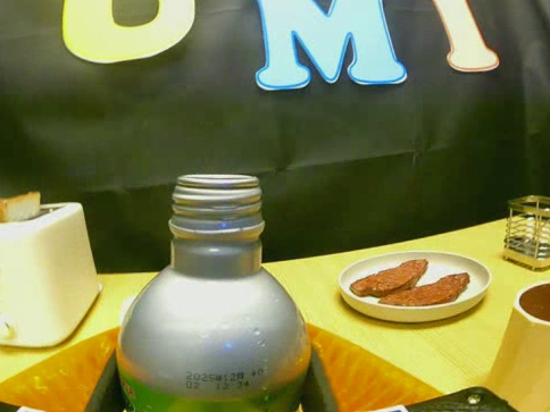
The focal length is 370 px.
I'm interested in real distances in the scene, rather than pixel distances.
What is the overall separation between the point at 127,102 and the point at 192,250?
56.2cm

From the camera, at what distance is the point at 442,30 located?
2.277ft

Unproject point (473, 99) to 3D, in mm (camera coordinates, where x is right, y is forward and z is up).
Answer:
(454, 720, 258)

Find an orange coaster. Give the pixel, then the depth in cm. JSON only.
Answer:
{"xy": [63, 377], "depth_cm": 9.1}

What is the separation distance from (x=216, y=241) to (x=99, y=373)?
0.064 meters

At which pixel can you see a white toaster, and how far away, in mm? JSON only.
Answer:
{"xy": [25, 272], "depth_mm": 272}

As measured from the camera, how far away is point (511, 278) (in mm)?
389

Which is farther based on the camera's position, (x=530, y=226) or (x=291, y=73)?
(x=291, y=73)

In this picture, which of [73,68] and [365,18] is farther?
[365,18]

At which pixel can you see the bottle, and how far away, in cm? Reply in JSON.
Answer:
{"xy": [213, 360], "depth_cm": 9.0}

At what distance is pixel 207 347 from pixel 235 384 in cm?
1.5

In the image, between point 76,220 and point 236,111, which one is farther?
point 236,111

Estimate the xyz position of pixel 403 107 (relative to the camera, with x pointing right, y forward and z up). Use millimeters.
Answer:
(259, 678, 214)

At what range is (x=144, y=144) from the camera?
59.0cm

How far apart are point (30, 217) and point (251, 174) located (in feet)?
1.210

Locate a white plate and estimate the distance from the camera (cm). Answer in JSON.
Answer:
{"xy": [415, 286], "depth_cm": 40.2}

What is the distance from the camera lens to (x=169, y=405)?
90 millimetres

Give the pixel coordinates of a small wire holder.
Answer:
(535, 232)

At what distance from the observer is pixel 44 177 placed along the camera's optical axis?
1.850 ft

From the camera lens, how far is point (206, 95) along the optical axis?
1.960ft

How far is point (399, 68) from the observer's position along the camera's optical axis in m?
0.668

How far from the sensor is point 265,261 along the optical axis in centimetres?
65.7

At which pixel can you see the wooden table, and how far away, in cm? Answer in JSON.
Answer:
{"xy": [455, 354], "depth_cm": 26.4}
